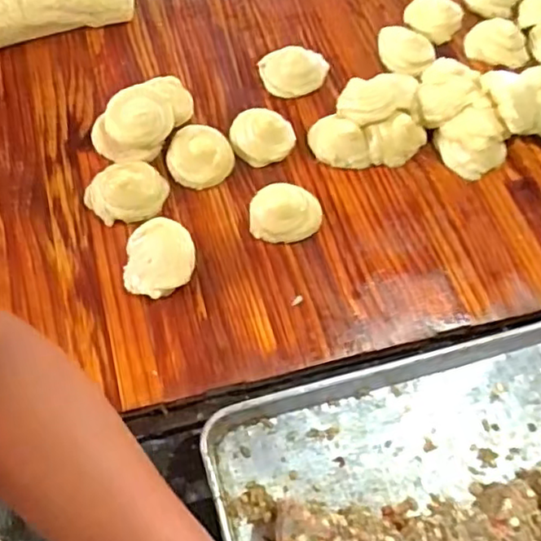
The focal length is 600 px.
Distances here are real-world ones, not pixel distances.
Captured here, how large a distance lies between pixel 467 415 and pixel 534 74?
18.77 inches

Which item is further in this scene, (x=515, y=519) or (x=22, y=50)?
(x=22, y=50)

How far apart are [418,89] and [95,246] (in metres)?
0.460

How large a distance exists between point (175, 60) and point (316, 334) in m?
0.428

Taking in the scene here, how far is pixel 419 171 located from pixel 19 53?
551 mm

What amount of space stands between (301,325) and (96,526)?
1.220 feet

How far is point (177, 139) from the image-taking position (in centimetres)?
70.6

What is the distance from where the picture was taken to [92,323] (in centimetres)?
62.9

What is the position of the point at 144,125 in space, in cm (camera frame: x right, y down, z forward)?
(-15.1, -17.3, 68.3)

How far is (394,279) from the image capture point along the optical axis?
0.697m

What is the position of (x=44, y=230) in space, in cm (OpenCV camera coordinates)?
(-26.1, -4.6, 65.9)

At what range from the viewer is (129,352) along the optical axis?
0.617 metres

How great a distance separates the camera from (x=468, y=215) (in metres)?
0.748

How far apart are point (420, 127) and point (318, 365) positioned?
0.341 meters

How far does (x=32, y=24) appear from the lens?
2.483ft

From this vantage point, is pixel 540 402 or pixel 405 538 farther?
pixel 540 402

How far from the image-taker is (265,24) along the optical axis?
851 mm

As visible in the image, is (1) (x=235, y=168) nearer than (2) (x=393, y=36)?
Yes

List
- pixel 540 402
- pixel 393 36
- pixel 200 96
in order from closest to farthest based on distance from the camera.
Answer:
pixel 540 402 < pixel 200 96 < pixel 393 36

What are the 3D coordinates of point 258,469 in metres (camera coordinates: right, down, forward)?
(-0.015, 0.196, 0.616)

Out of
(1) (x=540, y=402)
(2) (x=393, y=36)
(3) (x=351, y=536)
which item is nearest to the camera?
(3) (x=351, y=536)

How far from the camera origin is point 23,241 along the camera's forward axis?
652mm

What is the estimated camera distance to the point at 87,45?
2.586ft
